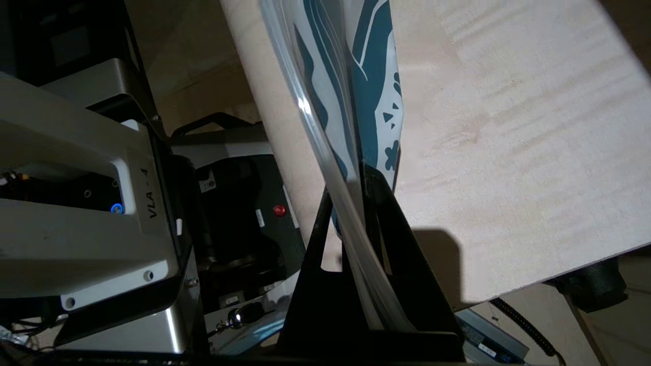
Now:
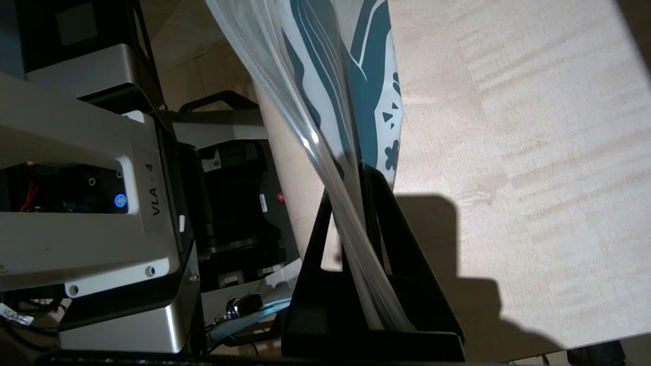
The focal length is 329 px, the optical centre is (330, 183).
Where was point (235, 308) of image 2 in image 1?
[237, 316]
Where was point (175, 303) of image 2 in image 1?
[175, 306]
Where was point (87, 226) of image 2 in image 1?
[84, 221]
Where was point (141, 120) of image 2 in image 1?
[135, 128]
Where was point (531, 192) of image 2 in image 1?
[512, 127]
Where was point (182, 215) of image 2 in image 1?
[179, 219]
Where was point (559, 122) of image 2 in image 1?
[530, 61]
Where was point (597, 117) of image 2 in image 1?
[564, 53]
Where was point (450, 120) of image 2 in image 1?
[430, 71]
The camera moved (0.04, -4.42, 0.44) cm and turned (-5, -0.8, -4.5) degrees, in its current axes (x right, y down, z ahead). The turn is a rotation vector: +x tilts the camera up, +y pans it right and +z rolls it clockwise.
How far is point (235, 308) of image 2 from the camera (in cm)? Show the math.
In image 1: (237, 316)
Lens distortion: small
With the camera's turn undone = (237, 316) rotated by (5, 0.8, 4.5) degrees = (236, 276)
Disparity in y = 276 - 308 = -32 px
Pixels from centre = 276 - 183 = 93 px
Depth = (focal length × move down - pixels from centre × move ahead) / disparity = (329 × (-4.42) - 93 × 0.44) / (-32) = (-1454.18 - 40.92) / (-32) = -1495.1 / (-32) = 46.7 cm
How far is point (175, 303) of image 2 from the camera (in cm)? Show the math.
In image 1: (175, 306)
Lens distortion: small
With the camera's turn undone = (175, 306) rotated by (5, 0.8, 4.5) degrees = (177, 262)
Disparity in y = 262 - 303 = -41 px
Pixels from centre = 262 - 183 = 79 px
Depth = (focal length × move down - pixels from centre × move ahead) / disparity = (329 × (-4.42) - 79 × 0.44) / (-41) = (-1454.18 - 34.76) / (-41) = -1488.94 / (-41) = 36.3 cm
